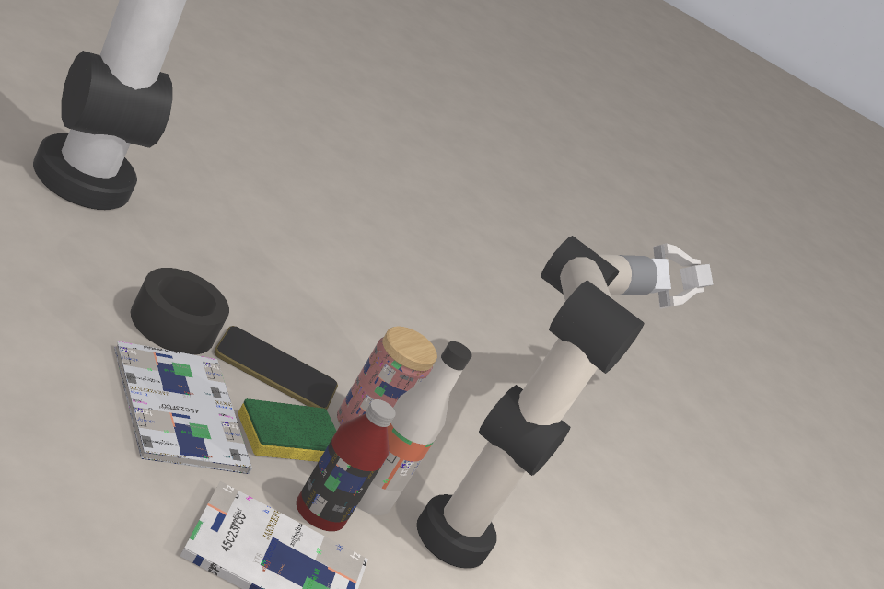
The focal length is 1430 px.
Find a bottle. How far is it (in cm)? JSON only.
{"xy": [346, 468], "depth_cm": 156.0}
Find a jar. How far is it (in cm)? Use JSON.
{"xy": [389, 371], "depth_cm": 171.7}
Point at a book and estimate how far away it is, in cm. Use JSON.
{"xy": [180, 409], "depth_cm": 163.6}
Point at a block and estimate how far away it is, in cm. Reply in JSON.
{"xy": [696, 276], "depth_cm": 202.3}
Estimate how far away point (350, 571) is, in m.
1.547
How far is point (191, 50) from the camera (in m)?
2.476
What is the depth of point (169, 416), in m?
1.615
